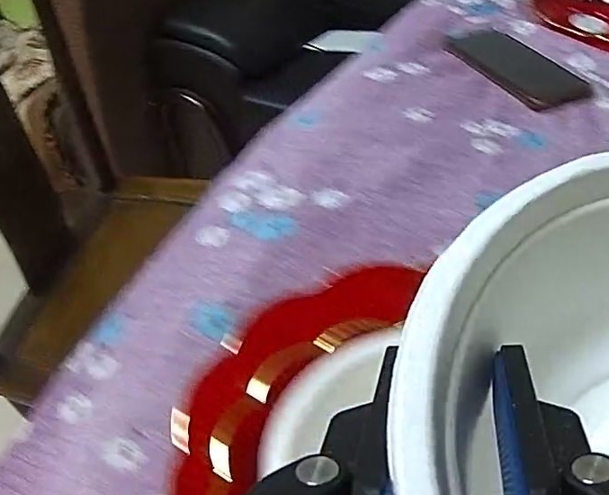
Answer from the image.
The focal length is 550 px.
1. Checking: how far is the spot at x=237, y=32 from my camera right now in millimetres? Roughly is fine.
1252 millimeters
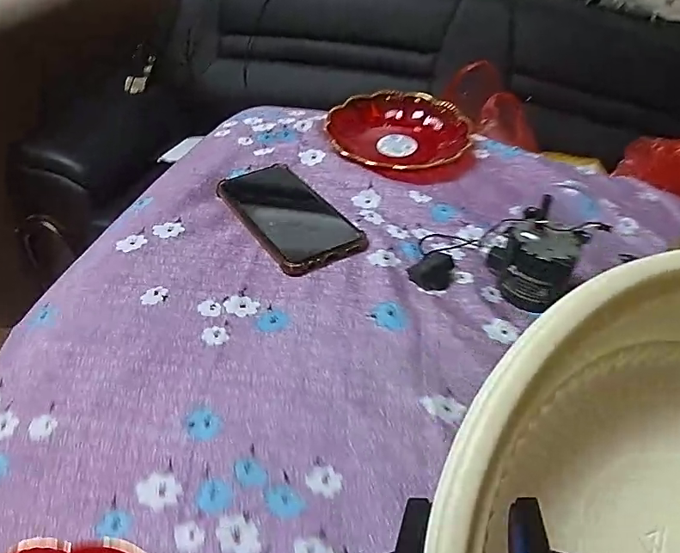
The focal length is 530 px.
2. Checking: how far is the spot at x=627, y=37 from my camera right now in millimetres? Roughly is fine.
1171 millimeters
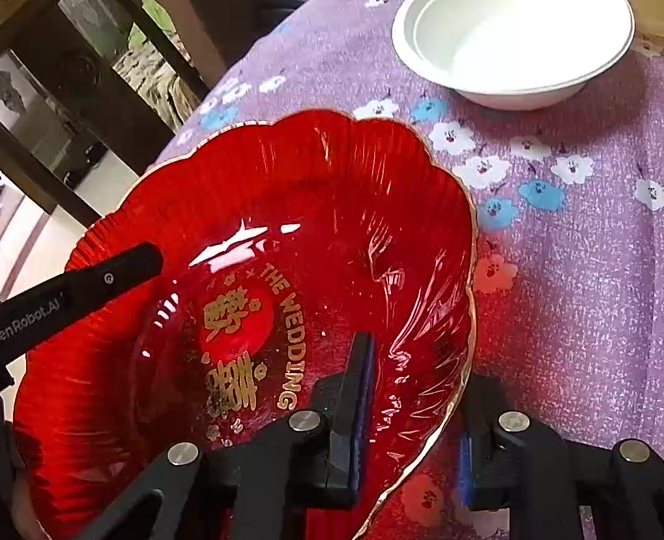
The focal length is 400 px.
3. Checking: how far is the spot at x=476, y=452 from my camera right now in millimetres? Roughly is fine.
72 millimeters
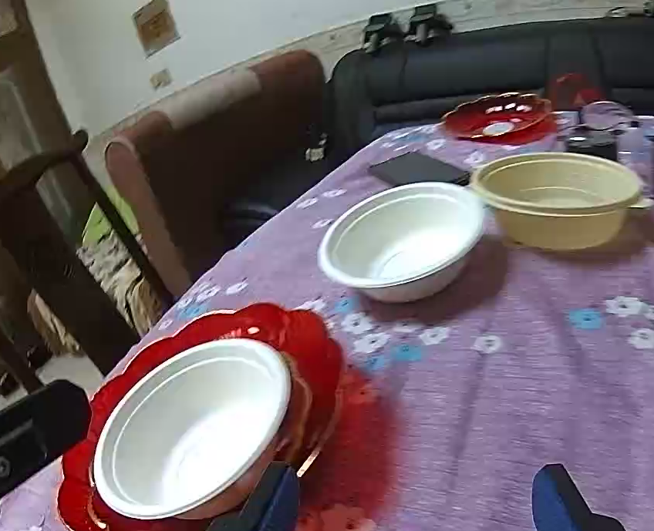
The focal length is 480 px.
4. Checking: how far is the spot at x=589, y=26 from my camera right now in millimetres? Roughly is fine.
1224 millimeters
